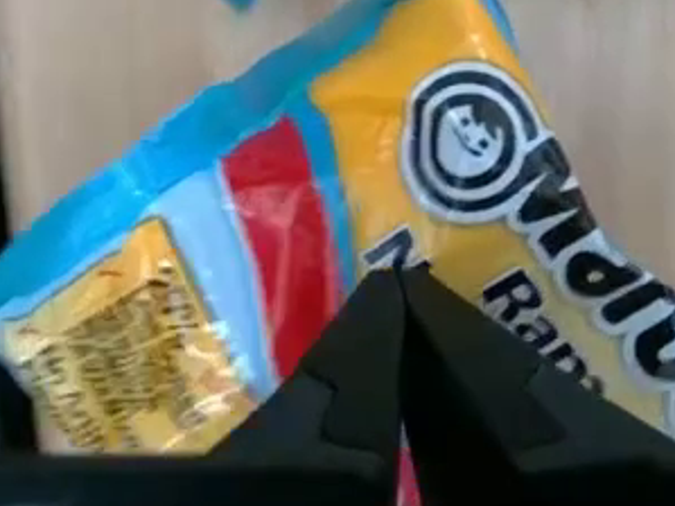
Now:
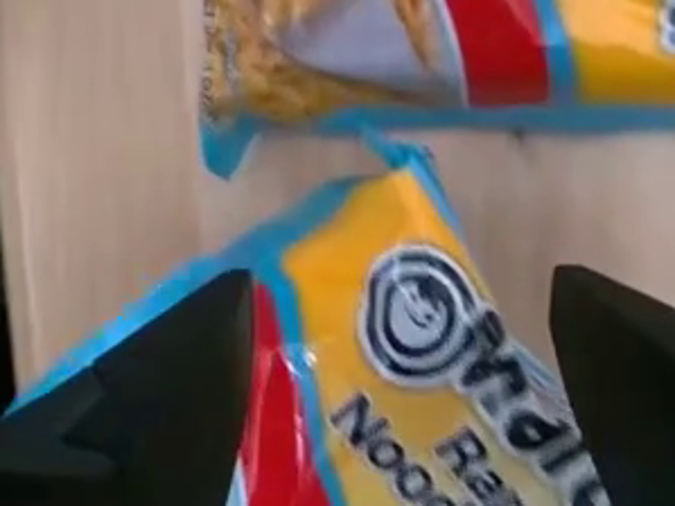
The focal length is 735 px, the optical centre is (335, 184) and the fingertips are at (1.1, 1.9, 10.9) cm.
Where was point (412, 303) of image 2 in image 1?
[464, 129]
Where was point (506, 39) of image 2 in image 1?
out of view
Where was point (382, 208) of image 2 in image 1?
[431, 24]
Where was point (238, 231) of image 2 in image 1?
[259, 56]
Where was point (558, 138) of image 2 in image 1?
out of view
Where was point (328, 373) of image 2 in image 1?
[365, 207]
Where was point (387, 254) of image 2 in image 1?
[436, 73]
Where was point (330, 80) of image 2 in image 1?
out of view
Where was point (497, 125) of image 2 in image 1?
out of view
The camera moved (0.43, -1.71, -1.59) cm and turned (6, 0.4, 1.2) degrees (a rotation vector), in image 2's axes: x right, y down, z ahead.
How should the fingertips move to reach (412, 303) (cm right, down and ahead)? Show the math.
Same point in image 1: (464, 129)
Lens distortion: small
With the camera's turn undone = (464, 129) rotated by (-6, -0.4, -1.2) degrees = (458, 203)
Disparity in y = 203 - 303 = -100 px
Pixels from centre = 203 - 184 = 19 px
Depth = (focal length * move down - pixels from centre * move ahead) / disparity = (735 * (-1.71) - 19 * (-1.59)) / (-100) = (-1256.85 - (-30.21)) / (-100) = -1226.64 / (-100) = 12.3 cm
Right of the camera = (x - centre x) * depth / focal length = (412 - 335) * 12.3 / 735 = 1.3 cm
Down from the camera = (y - centre y) * depth / focal length = (303 - 184) * 12.3 / 735 = 2.0 cm
From the fingertips = (right, down, depth) - fingertips = (1.3, 2.0, 12.3) - (1.1, 1.9, 10.9) = (0.2, 0.1, 1.4) cm
Is that point where the fingertips would close? maybe
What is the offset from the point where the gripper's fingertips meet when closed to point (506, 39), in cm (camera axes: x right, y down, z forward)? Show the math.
Same point in image 1: out of view, so can't triangulate
Depth: about 12.9 cm
Right of the camera = (x - centre x) * depth / focal length = (506 - 335) * 12.9 / 735 = 3.0 cm
Down from the camera = (y - centre y) * depth / focal length = (39 - 184) * 12.9 / 735 = -2.5 cm
From the fingertips = (right, down, depth) - fingertips = (3.0, -2.5, 12.9) - (1.1, 1.9, 10.9) = (1.9, -4.4, 2.0) cm
Is that point where the fingertips would close? no
